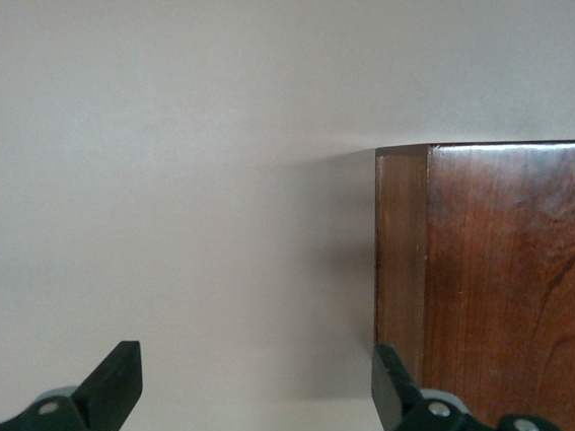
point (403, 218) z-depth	471 millimetres
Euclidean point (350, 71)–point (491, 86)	211 millimetres
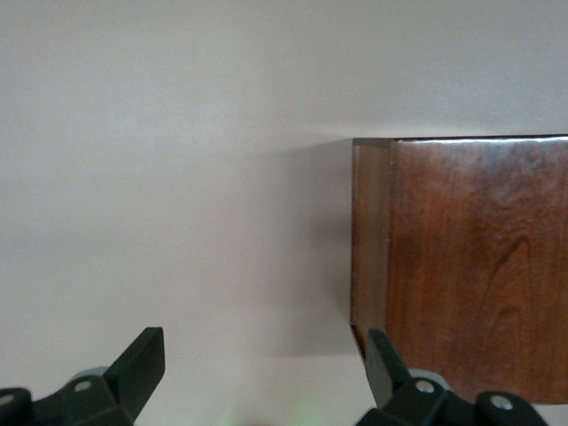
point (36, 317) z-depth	640 millimetres
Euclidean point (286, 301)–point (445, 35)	521 millimetres
